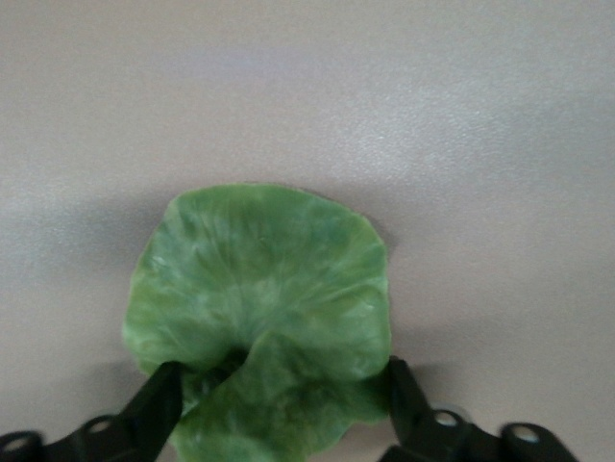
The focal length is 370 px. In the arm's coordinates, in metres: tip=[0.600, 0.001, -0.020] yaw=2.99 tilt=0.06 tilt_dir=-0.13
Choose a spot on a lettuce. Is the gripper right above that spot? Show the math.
Lettuce: at (264, 317)
Spot straight below the gripper: (285, 368)
Error right in the picture ≈ -0.004 m
Error up in the picture ≈ 0.033 m
Picture right, in the arm's axes = (cos(yaw), sin(yaw)) = (cos(2.99), sin(2.99)) = (-0.989, 0.151)
Picture up, in the arm's axes = (-sin(yaw), cos(yaw)) = (-0.151, -0.989)
Move = error right × picture right + error up × picture up = -0.004 × (-0.989, 0.151) + 0.033 × (-0.151, -0.989) = (-0.001, -0.033) m
Goal = tip + move = (0.600, 0.001) + (-0.001, -0.033) = (0.599, -0.032) m
Length of the move = √((-0.001)² + (-0.033)²) = 0.033 m
Lined up (within 0.02 m)? 0.033 ≥ 0.02, so no
